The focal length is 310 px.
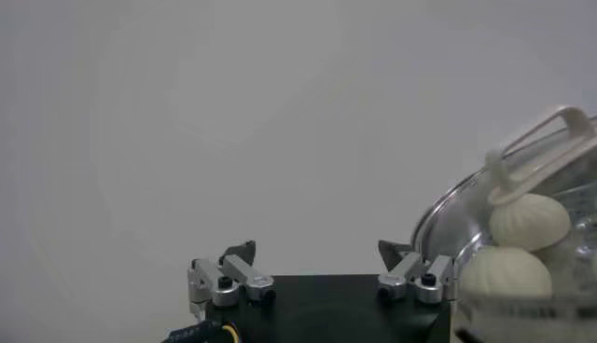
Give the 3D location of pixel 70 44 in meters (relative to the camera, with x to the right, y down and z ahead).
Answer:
(-0.422, -0.238, 0.554)

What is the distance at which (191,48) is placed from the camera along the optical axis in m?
0.553

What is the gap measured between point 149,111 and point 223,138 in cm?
14.5

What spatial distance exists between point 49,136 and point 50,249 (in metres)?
0.214

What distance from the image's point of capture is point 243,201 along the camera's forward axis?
1.896 ft

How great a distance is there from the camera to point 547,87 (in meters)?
0.574

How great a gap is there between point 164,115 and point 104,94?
118mm

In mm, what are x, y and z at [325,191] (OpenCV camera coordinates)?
(44, 32, 578)

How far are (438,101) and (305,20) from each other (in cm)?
28.7

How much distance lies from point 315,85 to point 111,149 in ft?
1.308

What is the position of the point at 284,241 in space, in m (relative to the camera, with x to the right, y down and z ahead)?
(-0.033, 0.128, 0.584)

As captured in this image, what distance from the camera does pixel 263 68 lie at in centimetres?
55.5

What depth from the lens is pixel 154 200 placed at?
0.576 meters

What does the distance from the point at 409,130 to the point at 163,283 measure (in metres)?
0.551

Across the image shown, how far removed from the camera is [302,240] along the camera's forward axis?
0.584 meters

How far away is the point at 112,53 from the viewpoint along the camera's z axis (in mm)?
555

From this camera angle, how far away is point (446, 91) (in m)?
0.567

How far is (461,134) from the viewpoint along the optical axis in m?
0.574
